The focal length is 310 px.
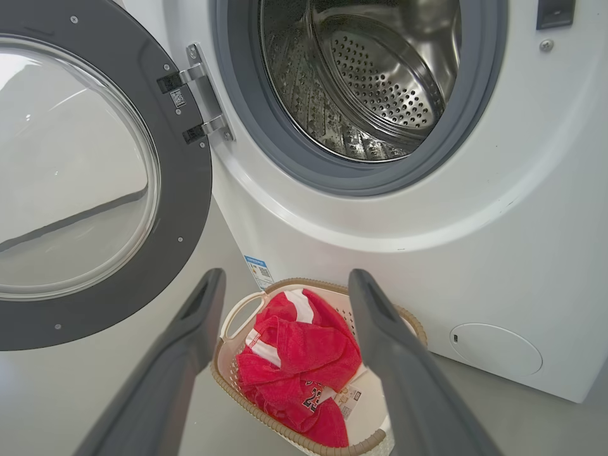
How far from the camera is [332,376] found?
435 mm

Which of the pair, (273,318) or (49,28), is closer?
(49,28)

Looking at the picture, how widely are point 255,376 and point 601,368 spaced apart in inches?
15.06

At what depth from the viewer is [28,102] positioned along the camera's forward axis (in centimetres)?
28.3

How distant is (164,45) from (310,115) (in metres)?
0.236

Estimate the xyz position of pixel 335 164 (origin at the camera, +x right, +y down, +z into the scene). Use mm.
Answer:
(41, -83, 408)

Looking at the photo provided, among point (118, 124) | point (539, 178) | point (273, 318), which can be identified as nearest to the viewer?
point (539, 178)

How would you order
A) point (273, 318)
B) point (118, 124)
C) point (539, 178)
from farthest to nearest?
1. point (273, 318)
2. point (118, 124)
3. point (539, 178)

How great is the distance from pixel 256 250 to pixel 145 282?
0.218 m

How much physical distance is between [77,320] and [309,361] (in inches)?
12.12

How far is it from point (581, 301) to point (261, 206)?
0.388 m

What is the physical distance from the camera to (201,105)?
39.8 centimetres

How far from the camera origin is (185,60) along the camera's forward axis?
0.379 meters

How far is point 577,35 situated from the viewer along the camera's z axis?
0.198 meters

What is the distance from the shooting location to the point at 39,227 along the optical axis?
1.055 feet

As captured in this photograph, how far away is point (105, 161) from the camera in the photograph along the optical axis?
1.136ft

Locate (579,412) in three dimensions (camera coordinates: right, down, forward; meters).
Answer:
(0.336, 0.224, 0.375)

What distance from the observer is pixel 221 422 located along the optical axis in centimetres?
47.7

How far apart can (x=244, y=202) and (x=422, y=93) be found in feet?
1.163

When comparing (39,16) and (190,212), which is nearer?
(39,16)

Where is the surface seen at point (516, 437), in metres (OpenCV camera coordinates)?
(0.257, 0.253, 0.373)

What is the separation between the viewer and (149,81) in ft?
1.144

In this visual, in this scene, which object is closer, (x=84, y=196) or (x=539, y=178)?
(x=539, y=178)
